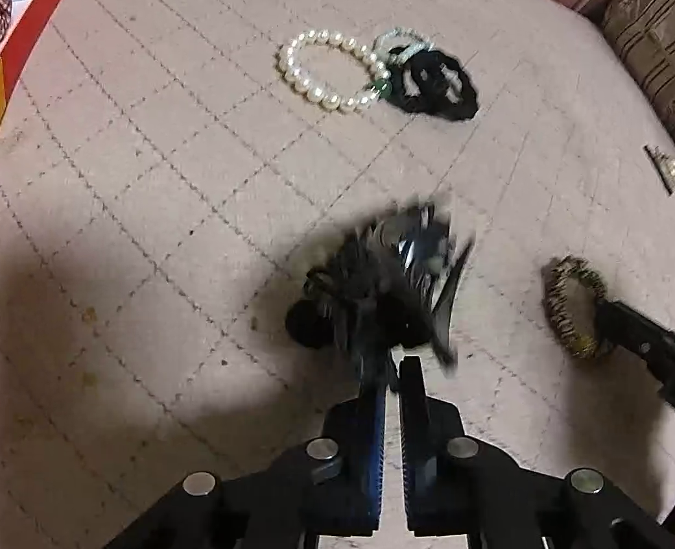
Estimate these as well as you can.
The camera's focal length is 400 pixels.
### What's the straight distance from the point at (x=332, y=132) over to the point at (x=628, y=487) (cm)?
Close to 26.1 cm.

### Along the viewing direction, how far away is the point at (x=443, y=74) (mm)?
227 mm or so.

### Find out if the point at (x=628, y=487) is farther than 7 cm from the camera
yes

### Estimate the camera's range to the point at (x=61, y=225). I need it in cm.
It's 12.7 cm away.

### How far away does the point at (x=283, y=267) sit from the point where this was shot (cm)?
The camera is 15.3 cm from the point at (x=283, y=267).

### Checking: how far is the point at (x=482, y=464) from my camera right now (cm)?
Roughly 6.9 cm.

